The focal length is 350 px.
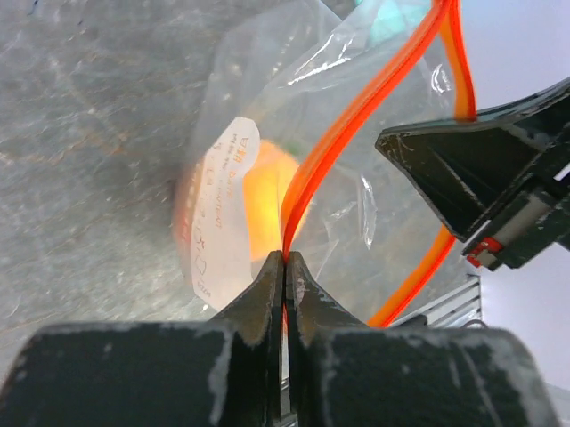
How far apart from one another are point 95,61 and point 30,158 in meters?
0.102

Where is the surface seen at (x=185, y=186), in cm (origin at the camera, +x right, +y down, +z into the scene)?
(-10.8, -2.7, 35.9)

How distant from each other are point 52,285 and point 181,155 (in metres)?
0.164

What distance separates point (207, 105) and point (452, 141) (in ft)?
0.892

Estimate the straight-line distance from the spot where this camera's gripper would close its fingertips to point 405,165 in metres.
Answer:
0.102

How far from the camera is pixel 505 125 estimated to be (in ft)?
0.486

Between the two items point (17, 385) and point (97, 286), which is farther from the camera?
point (97, 286)

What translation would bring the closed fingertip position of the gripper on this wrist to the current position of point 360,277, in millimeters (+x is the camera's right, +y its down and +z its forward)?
(107, 77, 372)

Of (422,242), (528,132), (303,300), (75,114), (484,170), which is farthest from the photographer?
(422,242)

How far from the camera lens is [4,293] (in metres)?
0.273

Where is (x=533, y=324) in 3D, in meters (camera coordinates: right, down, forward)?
(0.473, 0.217, 0.669)

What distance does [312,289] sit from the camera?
99 millimetres

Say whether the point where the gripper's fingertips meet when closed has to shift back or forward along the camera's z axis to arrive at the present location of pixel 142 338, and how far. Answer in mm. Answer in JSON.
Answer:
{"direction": "back", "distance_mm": 116}

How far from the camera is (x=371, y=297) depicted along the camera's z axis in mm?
537

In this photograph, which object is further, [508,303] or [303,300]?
[508,303]

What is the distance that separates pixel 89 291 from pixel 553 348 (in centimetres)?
78.0

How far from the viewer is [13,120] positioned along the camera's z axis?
10.81 inches

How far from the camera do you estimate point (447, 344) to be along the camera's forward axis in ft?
0.106

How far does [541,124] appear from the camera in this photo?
13.9cm

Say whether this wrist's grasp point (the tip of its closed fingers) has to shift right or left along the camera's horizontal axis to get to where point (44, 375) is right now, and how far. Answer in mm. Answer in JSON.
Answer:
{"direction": "left", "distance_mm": 20}

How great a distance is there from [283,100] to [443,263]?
446 mm

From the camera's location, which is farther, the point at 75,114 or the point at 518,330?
the point at 518,330

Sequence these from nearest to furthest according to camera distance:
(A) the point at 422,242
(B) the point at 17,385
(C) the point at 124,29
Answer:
(B) the point at 17,385, (C) the point at 124,29, (A) the point at 422,242

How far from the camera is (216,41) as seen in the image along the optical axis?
1.236ft

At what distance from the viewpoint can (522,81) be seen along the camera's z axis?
613mm

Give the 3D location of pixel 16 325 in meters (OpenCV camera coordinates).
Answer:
(-0.221, 0.091, 0.278)

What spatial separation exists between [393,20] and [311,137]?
0.796 ft
